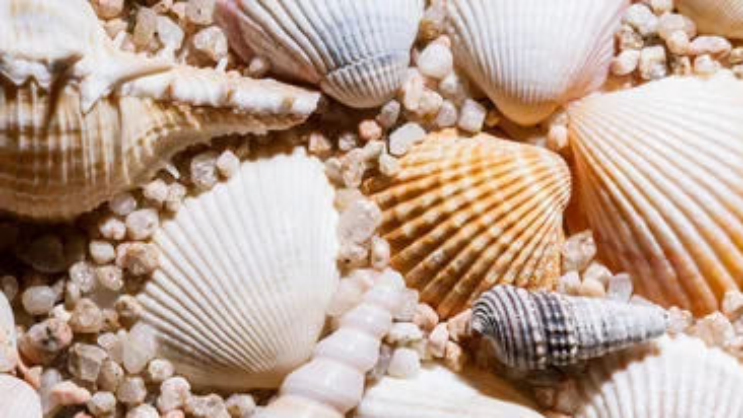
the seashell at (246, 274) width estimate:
2.3 cm
